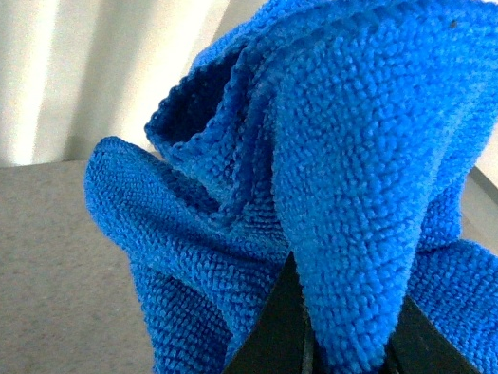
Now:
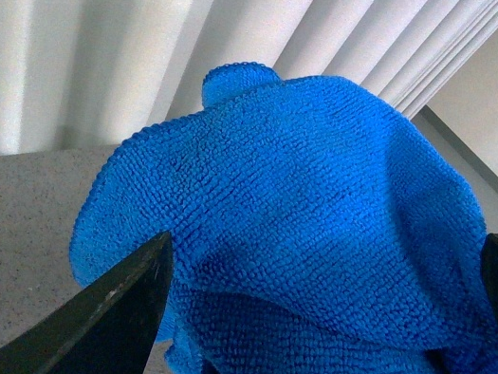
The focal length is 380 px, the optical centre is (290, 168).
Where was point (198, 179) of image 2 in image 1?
moved
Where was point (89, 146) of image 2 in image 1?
hidden
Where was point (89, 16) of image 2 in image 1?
[104, 35]
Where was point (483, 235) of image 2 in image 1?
moved
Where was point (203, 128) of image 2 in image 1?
moved
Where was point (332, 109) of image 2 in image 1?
moved
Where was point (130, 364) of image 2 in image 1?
on the gripper
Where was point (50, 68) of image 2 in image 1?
[65, 84]
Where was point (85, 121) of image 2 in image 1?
[95, 133]
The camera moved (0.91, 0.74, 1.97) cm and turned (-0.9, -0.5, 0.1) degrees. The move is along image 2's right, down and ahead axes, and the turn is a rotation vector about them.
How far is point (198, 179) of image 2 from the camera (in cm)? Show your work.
Same point in image 1: it moved, so can't triangulate
Depth by eye ≈ 11.1 cm
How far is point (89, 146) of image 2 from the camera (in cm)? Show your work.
Same point in image 1: hidden, so can't triangulate
Depth by eye ≈ 58.5 cm
